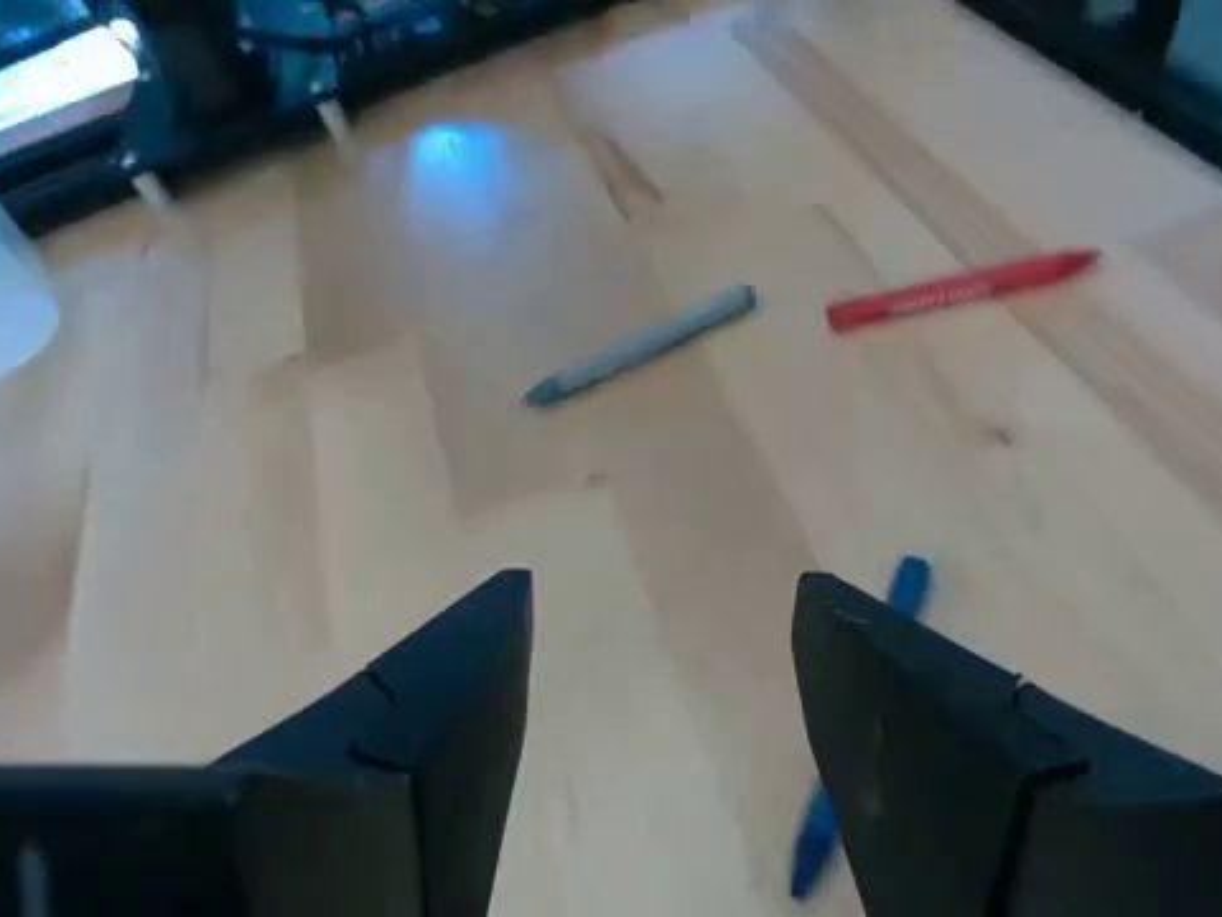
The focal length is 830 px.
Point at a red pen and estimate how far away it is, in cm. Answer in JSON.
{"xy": [1022, 276], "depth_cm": 26.6}
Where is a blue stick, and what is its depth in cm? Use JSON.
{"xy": [912, 574], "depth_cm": 21.4}
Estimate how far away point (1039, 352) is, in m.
0.250
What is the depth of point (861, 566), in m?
0.222
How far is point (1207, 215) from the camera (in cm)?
26.7
